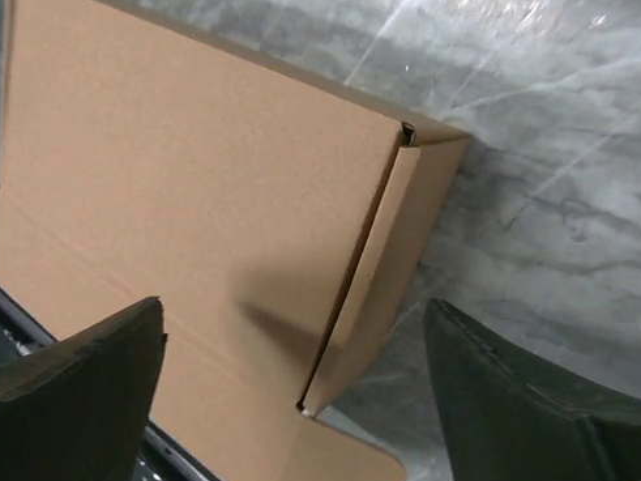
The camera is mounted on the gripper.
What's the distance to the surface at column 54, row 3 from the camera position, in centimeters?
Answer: 18.5 cm.
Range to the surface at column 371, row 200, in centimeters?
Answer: 13.3 cm.
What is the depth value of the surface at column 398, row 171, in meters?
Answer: 0.129 m.
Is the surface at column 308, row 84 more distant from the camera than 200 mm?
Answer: No.
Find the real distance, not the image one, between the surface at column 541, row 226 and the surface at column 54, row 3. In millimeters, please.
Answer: 187 mm.
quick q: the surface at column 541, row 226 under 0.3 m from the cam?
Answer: Yes.
